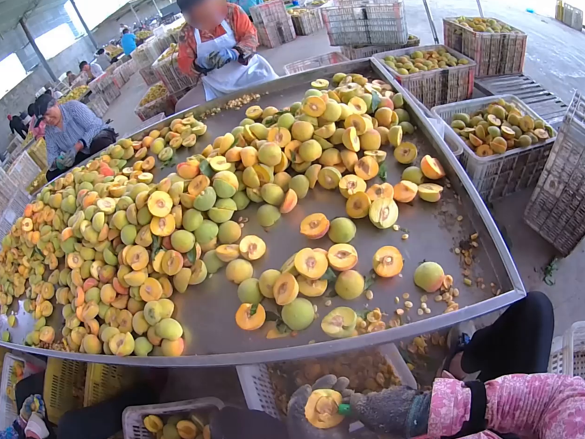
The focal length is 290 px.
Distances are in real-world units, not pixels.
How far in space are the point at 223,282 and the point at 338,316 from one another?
291 millimetres

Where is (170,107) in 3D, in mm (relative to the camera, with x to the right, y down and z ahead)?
(-891, -830, 1867)

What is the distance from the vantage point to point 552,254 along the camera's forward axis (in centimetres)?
78.5

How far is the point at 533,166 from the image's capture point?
0.897m

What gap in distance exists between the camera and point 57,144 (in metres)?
1.367

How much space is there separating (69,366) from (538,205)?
6.603 feet

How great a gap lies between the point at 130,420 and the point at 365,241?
81.3cm

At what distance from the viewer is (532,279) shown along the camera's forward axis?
0.772 meters

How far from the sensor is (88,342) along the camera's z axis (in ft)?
1.884

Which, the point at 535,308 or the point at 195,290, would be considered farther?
the point at 195,290

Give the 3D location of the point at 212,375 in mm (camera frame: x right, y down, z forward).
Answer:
(-300, 576, 930)

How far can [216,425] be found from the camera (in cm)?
44.7

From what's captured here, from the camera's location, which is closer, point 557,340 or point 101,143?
point 557,340

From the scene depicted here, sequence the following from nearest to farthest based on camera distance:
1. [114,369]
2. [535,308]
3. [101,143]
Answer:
[535,308], [114,369], [101,143]

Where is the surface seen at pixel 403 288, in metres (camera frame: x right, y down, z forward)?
(0.220, 0.135, 0.528)

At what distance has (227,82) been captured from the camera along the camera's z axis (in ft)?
4.601

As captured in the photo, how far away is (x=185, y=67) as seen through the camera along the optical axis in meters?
1.300

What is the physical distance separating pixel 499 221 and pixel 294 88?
40.77 inches

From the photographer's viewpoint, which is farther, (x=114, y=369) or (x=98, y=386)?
(x=114, y=369)

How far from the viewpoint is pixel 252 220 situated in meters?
0.771

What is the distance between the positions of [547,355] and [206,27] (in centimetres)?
181.7

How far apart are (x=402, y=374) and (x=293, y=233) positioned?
43.2 cm

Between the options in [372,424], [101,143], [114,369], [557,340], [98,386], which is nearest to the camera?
[372,424]
